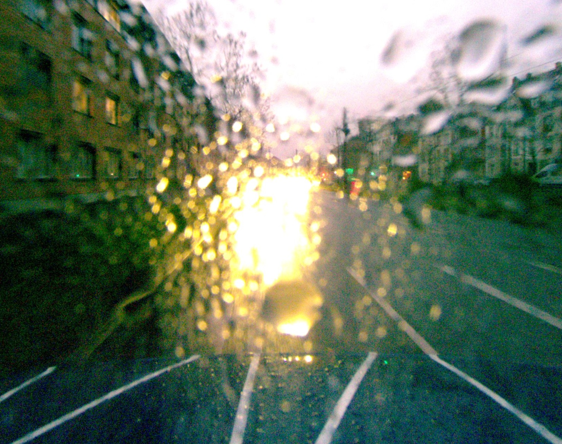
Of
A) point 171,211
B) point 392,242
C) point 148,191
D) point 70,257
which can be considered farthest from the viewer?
point 148,191

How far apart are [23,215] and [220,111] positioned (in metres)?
18.1

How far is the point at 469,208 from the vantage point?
46.7 ft

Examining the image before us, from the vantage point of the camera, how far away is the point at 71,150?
54.4 ft

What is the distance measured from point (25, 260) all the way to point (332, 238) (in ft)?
23.4

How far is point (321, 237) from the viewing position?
9957 mm

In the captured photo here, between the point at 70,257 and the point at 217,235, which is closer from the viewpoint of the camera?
the point at 70,257

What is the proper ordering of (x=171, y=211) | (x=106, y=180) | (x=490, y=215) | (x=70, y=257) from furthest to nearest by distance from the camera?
(x=106, y=180) > (x=171, y=211) > (x=490, y=215) > (x=70, y=257)

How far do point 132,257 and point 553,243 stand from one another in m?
9.40

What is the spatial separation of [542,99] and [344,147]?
34432mm

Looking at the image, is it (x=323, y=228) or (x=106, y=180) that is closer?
(x=323, y=228)

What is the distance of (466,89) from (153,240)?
14.3 meters

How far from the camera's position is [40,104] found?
530 inches

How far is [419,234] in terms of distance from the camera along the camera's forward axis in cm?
1008

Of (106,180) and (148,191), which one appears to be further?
(148,191)

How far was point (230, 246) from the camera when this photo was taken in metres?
8.82

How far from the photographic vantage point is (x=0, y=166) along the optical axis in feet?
38.3

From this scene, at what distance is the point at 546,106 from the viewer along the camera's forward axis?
50061 mm

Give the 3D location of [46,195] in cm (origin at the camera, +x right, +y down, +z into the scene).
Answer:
(-1032, -115, 1435)

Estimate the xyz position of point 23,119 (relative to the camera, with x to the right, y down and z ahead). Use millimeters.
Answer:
(-10269, -4050, 12633)

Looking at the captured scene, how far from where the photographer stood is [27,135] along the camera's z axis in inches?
509

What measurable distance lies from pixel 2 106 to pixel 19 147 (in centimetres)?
191

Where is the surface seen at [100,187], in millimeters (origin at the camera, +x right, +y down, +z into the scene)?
(-10582, -2021, 19294)
